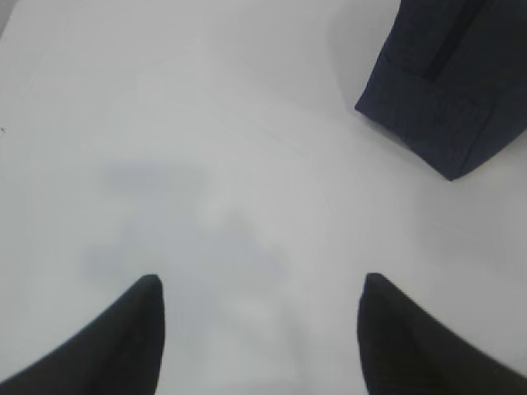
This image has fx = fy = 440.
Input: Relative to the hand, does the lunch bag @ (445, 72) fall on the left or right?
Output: right
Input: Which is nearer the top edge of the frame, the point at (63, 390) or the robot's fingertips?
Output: the robot's fingertips
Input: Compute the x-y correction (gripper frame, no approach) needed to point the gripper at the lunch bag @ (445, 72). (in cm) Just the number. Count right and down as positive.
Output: 14.9, -3.2
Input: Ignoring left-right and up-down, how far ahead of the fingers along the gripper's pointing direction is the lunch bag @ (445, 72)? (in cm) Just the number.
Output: 26.2
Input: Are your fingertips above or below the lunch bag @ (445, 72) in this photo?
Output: below
